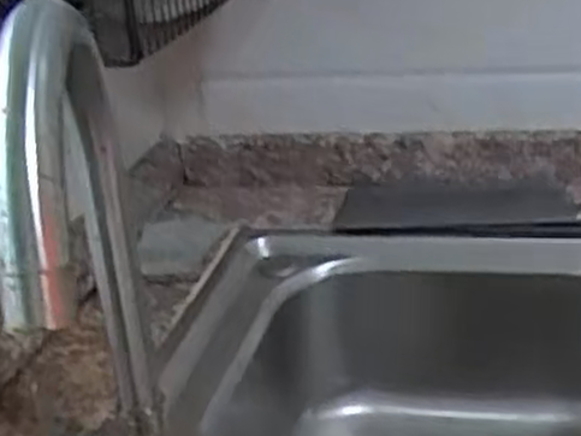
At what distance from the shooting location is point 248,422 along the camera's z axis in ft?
2.70

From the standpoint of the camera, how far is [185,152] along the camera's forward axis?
95.6cm

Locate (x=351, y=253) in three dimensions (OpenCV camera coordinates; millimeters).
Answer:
(55, 31, 812)

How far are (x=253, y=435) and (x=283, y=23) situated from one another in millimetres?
384

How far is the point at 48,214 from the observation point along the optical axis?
29.7 cm

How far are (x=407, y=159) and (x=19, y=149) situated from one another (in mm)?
634

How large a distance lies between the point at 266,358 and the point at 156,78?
317 millimetres

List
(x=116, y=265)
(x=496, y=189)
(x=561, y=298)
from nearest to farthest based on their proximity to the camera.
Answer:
(x=116, y=265) < (x=561, y=298) < (x=496, y=189)

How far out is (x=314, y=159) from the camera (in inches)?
36.13

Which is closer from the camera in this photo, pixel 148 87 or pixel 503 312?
pixel 503 312

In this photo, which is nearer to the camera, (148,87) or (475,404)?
(475,404)

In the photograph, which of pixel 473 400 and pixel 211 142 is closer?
pixel 473 400

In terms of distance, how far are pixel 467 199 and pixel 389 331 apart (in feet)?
0.47

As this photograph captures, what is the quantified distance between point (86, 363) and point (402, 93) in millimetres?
418

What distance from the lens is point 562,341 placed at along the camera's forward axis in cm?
77.8

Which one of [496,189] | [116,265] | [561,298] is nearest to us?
[116,265]

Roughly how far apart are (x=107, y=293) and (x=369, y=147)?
455mm

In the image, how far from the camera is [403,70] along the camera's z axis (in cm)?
88.5

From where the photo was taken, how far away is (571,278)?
30.12 inches

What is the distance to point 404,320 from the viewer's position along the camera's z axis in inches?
31.88

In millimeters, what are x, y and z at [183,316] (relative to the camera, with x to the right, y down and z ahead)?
(-82, 76, 719)

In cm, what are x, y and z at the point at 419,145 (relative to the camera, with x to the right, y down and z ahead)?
(12.5, -7.1, 88.7)

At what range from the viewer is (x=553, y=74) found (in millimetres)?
840
